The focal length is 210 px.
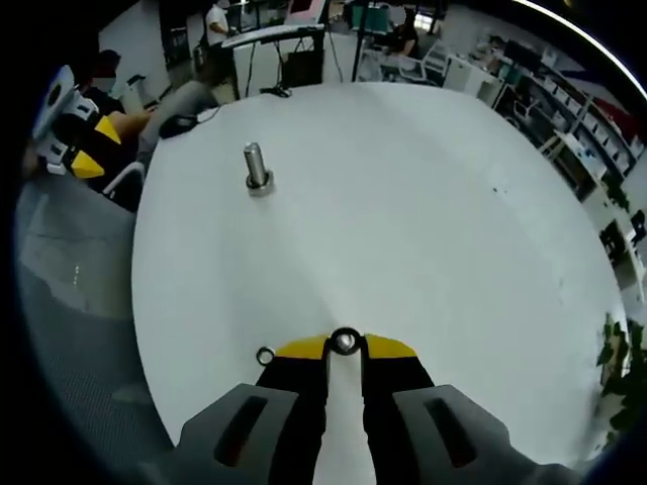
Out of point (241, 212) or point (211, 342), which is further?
point (241, 212)

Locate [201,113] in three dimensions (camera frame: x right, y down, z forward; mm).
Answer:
(-342, -320, 383)

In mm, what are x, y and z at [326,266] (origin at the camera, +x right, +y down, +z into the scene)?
(-12, 25, 213)

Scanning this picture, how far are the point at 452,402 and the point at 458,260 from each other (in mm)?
215

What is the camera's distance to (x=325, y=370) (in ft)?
0.252

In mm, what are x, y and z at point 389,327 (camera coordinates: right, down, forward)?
(48, 81, 185)

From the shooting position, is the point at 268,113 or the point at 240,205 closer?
the point at 240,205

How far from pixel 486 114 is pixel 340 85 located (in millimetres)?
555

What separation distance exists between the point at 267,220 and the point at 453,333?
9.36 inches

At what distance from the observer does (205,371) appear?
0.479ft

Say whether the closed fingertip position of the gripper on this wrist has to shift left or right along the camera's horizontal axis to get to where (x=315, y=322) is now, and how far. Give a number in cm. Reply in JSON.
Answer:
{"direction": "left", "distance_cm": 3.2}

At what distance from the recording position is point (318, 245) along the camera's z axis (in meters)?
0.224

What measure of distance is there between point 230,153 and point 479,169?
44.9 cm

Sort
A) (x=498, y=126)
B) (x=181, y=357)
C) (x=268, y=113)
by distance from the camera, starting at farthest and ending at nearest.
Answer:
(x=498, y=126)
(x=268, y=113)
(x=181, y=357)

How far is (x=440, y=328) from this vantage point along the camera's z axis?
18.5 cm

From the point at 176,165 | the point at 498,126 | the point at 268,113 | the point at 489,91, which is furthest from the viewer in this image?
the point at 489,91

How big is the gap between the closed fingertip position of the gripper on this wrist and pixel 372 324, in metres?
0.066

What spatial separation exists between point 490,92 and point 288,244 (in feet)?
12.564

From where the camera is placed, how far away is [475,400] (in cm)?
14.3

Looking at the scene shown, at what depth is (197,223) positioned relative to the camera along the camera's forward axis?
8.88 inches

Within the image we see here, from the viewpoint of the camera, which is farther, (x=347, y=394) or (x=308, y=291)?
(x=308, y=291)

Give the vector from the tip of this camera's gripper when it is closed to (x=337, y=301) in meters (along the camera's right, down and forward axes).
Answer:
(-0.012, 0.001, 0.067)

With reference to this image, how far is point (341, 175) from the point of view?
27.9cm

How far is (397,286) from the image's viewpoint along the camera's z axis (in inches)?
8.14

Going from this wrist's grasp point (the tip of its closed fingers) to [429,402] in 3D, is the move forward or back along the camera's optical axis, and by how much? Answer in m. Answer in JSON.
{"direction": "back", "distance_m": 0.081}

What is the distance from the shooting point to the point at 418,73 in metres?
1.571

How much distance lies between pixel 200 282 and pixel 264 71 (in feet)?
6.521
